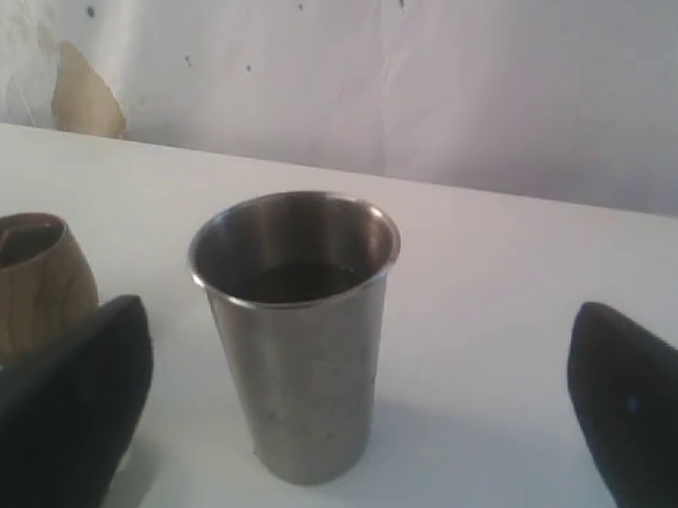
fingertip distance (the tumbler)	10 cm
the wooden cup depth along approach from the gripper tips	20 cm
lateral move to align with the wooden cup	left 19 cm
